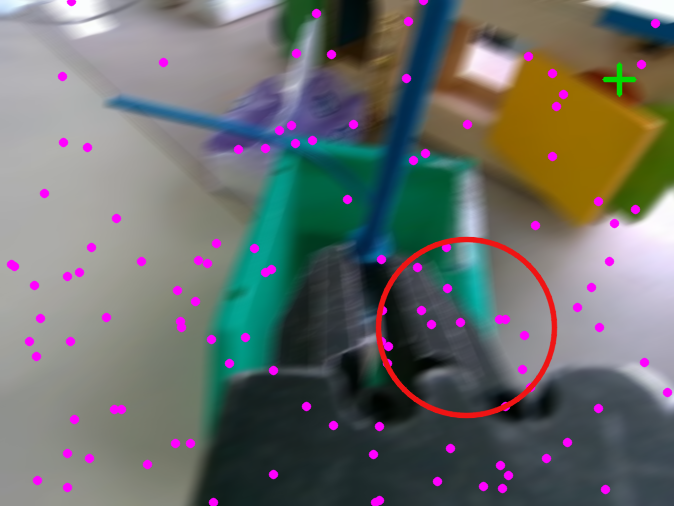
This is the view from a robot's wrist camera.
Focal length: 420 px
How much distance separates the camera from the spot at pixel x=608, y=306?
0.262 m

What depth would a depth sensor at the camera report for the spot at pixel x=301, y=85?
0.318 m

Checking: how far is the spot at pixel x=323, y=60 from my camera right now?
0.366 m

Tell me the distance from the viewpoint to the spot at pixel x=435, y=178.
0.235 m

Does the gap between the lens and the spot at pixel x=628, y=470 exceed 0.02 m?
yes

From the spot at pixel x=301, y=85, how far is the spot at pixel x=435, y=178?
0.145 m

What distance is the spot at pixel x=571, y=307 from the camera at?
0.262 m

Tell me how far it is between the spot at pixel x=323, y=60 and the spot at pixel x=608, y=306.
0.295 m

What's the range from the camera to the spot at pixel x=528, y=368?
0.234 m

